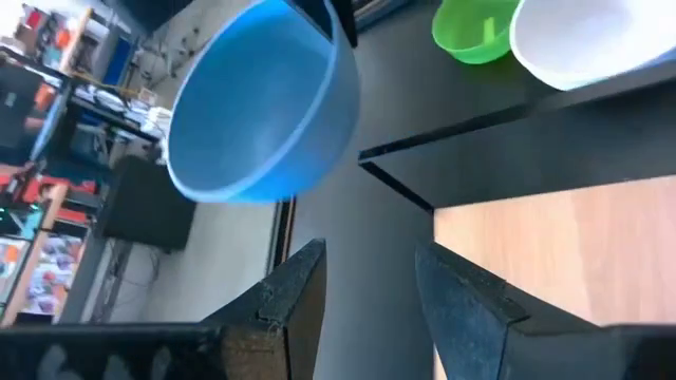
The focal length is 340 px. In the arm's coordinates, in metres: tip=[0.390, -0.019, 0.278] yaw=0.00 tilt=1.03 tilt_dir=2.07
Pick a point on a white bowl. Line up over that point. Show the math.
White bowl: at (583, 41)
Going straight down, the gripper lands at: (549, 335)
Gap right in the picture ≈ 0.109 m
Gap up in the picture ≈ 0.269 m
Picture right, in the arm's axes = (cos(yaw), sin(yaw)) = (cos(0.00), sin(0.00)) = (1.000, 0.000)
Picture up, in the arm's axes = (-sin(yaw), cos(yaw)) = (0.000, 1.000)
Move = gap right × picture right + gap up × picture up = 0.109 × (1.000, 0.000) + 0.269 × (0.000, 1.000) = (0.109, 0.269) m
Target = tip + move = (0.390, -0.019) + (0.109, 0.269) = (0.499, 0.250) m
Distance to move = √(0.109² + 0.269²) = 0.290 m
Already lined up (within 0.02 m)? 0.290 ≥ 0.02, so no
